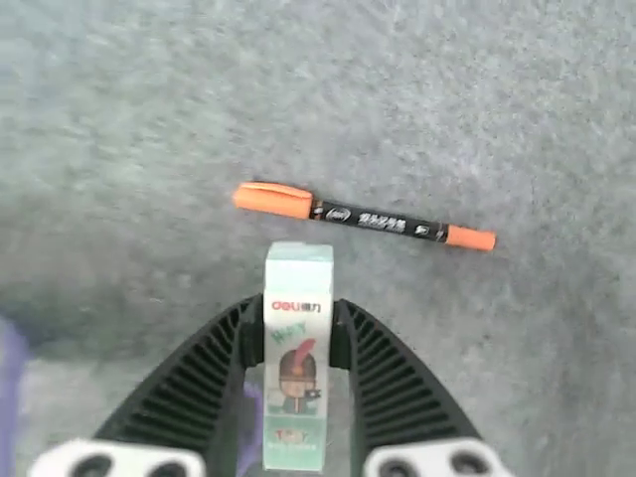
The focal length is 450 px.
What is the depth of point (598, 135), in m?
0.24
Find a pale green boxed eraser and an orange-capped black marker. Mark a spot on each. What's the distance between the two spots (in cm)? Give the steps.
Pale green boxed eraser: pixel (299, 288), depth ≈ 12.5 cm
Orange-capped black marker: pixel (363, 220), depth ≈ 23.7 cm
Gap across the image ≈ 3.8 cm
Depth gap = 23.7 - 12.5 = 11.2 cm
Total distance = sqrt(gap across the image^2 + depth gap^2) = sqrt(3.8^2 + 11.2^2) = 11.8 cm
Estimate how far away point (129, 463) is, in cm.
7.5
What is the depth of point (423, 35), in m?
0.25
